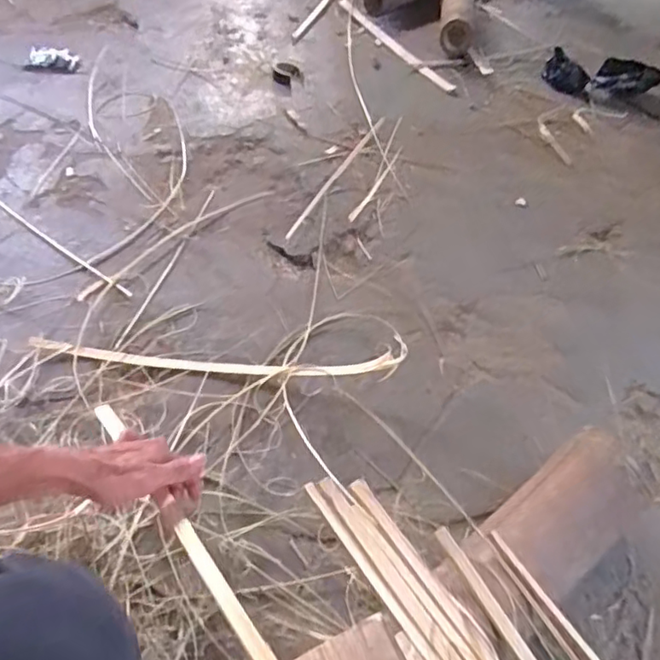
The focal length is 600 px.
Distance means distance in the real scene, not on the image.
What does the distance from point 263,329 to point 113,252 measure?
26.0cm

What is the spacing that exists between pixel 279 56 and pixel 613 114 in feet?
2.316

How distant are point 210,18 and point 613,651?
4.674 ft

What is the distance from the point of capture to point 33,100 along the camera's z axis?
107.6 centimetres

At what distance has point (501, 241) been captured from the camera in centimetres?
94.5

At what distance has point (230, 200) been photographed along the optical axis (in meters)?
0.974

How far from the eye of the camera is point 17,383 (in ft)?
2.276

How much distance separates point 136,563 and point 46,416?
21.1cm

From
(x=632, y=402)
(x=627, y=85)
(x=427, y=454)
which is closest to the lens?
(x=427, y=454)

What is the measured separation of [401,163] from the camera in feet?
3.463

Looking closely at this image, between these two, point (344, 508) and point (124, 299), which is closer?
point (344, 508)

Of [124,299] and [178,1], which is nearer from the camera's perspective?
[124,299]

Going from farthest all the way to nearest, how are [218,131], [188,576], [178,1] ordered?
[178,1] > [218,131] > [188,576]

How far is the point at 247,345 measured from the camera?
0.776m

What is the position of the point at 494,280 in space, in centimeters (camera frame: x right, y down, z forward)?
(24.5, -7.3, 89.3)

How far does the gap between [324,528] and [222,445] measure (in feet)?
0.478

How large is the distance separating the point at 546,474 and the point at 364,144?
27.69 inches

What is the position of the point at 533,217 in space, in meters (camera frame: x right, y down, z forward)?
(0.342, -0.190, 1.007)

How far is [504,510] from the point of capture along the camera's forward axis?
0.598 m

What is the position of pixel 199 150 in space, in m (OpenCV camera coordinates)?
(-0.228, -0.315, 1.050)

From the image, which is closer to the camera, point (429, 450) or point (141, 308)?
point (429, 450)

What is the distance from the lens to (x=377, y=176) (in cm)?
102.6

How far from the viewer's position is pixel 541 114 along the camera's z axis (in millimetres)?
1213
